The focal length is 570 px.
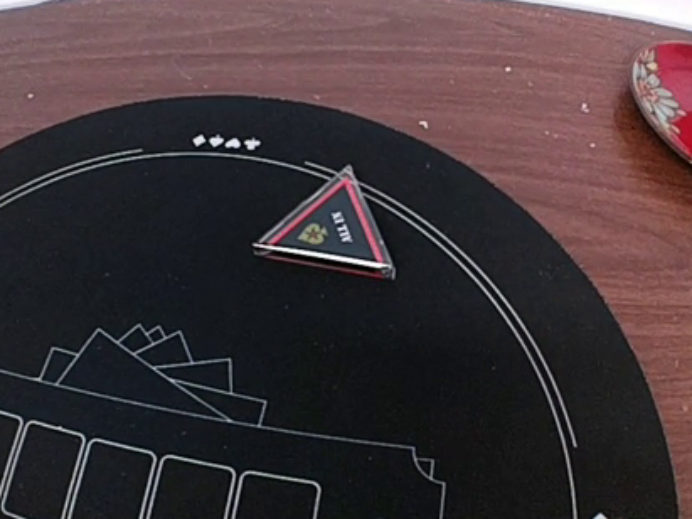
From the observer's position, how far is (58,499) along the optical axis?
21.2cm

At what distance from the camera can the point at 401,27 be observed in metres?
0.393

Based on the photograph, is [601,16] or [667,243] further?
[601,16]

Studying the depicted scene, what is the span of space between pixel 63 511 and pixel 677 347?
298mm

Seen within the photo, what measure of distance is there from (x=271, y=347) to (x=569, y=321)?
140 mm

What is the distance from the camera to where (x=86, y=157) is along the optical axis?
1.055 ft

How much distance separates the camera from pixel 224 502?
0.214 m

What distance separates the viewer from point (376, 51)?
376 mm

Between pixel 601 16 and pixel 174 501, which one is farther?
pixel 601 16

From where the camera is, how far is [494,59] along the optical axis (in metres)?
0.373

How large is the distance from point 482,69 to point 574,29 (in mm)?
108

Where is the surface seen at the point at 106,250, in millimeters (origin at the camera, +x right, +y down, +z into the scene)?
(-126, -5, 283)

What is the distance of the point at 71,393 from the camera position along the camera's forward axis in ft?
0.786

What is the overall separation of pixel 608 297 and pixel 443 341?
0.091 metres

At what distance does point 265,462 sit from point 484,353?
0.352 feet

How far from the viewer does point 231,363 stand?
0.817 ft

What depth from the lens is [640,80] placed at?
1.124ft

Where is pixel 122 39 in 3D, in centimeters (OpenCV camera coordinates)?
(-17.2, -16.8, 39.4)

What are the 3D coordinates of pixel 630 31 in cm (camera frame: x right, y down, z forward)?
(23.4, -18.9, 40.6)

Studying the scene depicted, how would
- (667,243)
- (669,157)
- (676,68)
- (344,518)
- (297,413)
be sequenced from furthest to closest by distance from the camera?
(676,68) > (669,157) > (667,243) > (297,413) > (344,518)

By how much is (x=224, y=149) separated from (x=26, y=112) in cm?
16.5

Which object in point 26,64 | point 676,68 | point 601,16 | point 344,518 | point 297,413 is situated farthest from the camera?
point 601,16

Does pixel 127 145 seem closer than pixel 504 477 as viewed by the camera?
No
